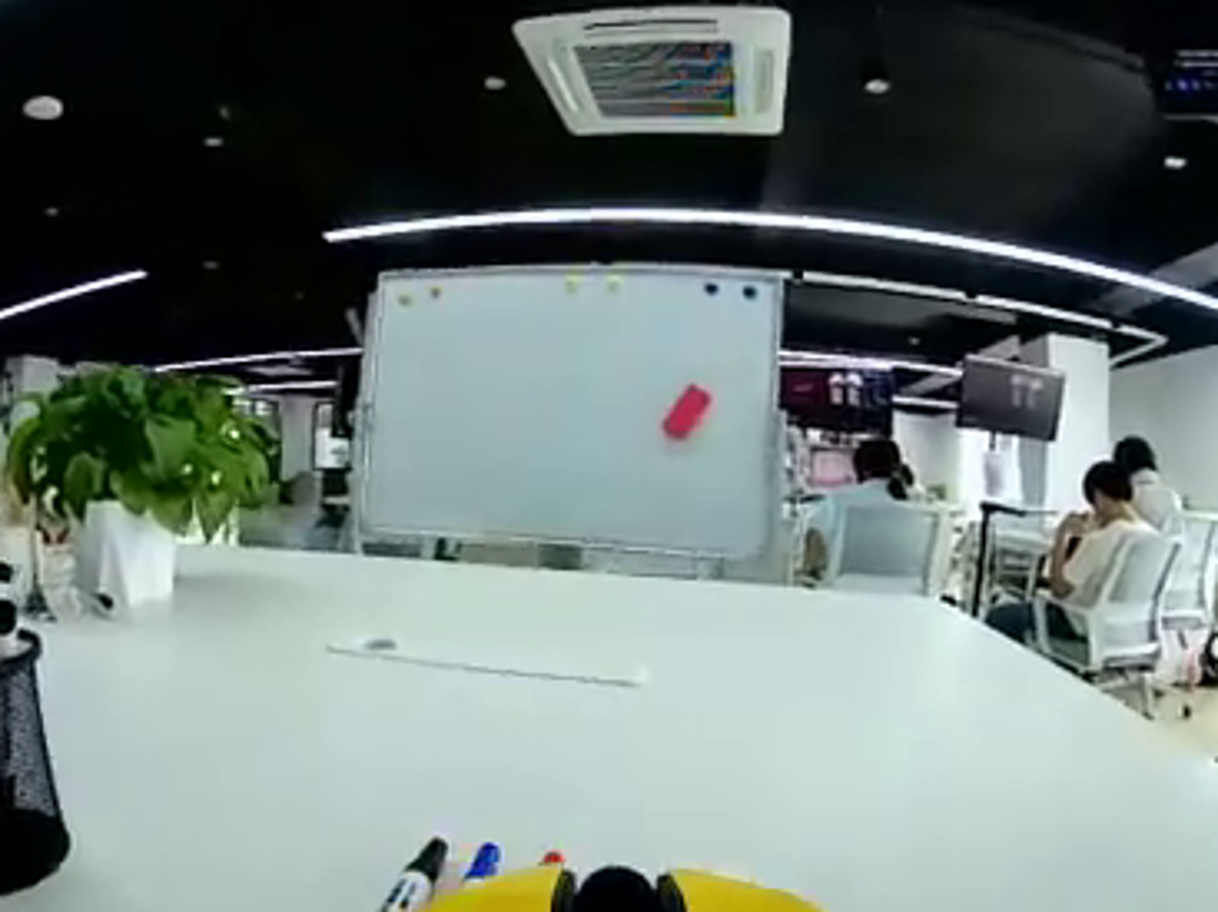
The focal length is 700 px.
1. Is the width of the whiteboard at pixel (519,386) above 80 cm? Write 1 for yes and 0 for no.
0
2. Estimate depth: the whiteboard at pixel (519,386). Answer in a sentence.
Seen from the camera, the whiteboard at pixel (519,386) lies at a depth of 144 cm.
